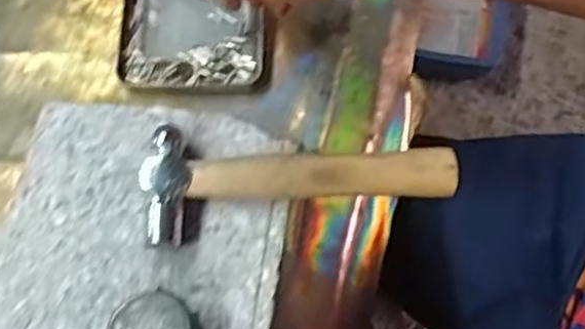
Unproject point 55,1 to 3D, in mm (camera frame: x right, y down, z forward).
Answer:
(-167, -116, 476)

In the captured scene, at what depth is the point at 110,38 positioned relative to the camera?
46.0 centimetres

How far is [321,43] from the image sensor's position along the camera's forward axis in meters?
0.450

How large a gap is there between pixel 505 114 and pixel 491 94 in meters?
0.038

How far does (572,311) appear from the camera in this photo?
1.291 feet

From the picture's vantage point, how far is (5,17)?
476 millimetres

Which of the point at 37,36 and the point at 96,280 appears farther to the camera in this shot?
the point at 37,36

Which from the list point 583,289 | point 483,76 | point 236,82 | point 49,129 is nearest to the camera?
point 49,129

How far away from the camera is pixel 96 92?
0.442 meters

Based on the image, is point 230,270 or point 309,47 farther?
point 309,47

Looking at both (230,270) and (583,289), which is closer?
(230,270)

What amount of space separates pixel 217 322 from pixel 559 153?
0.295m

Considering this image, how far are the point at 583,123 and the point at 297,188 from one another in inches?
32.40

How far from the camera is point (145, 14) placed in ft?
1.540

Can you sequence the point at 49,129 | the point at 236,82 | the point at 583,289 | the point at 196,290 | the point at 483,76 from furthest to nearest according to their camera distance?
the point at 483,76
the point at 236,82
the point at 583,289
the point at 49,129
the point at 196,290

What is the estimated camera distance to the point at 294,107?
438 mm

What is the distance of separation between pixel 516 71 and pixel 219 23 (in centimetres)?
68.4

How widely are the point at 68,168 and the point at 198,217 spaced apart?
0.247 feet

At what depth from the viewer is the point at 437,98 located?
101.8cm

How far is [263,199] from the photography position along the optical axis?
1.059ft

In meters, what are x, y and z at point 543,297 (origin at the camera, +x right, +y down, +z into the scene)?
(0.167, 0.089, 0.429)

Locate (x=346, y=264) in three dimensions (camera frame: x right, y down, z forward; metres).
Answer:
(0.035, 0.064, 0.419)

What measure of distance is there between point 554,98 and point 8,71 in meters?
0.816
